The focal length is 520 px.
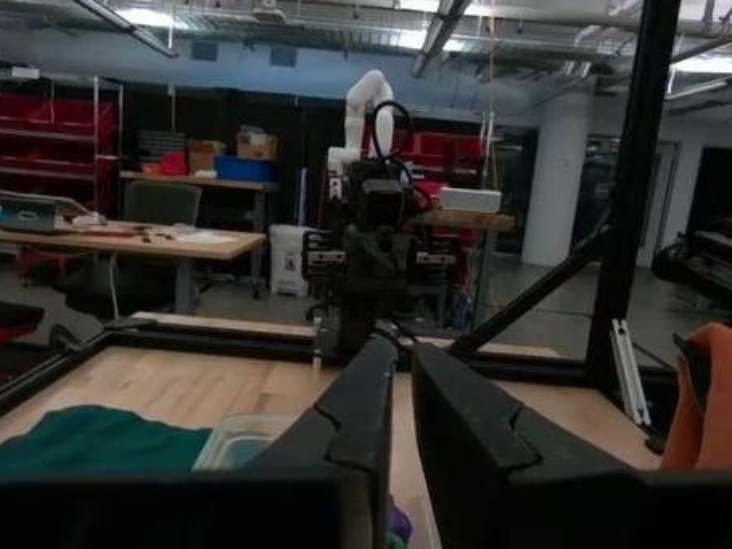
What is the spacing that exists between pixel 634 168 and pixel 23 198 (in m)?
2.219

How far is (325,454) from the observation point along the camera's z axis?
61 mm

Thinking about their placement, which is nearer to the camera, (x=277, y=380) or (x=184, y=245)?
(x=277, y=380)

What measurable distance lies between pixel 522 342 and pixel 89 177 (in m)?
3.484

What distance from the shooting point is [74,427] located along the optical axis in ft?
1.658

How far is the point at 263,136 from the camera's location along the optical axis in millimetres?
4365

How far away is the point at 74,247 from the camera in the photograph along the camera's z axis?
6.664ft

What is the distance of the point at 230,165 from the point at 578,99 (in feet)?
11.346

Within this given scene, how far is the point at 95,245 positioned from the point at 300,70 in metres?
3.651

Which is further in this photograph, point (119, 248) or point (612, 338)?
point (119, 248)

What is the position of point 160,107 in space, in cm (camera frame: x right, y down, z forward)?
(-184.6, -149.7, 461.5)

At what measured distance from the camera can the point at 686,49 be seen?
4.389m

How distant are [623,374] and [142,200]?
2840 mm

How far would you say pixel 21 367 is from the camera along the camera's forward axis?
2570mm

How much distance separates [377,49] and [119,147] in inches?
101.75

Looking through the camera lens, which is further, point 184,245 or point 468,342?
point 184,245

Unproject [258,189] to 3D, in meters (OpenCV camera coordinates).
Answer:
(-0.821, -0.646, 3.944)

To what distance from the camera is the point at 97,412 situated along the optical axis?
537 mm

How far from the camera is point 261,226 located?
13.519 ft

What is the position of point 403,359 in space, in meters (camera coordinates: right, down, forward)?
(0.052, 0.120, 0.736)

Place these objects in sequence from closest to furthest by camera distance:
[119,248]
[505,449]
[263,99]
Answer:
[505,449] < [119,248] < [263,99]

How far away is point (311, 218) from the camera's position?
14.998 feet

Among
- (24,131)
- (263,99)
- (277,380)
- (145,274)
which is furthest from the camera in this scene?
(263,99)
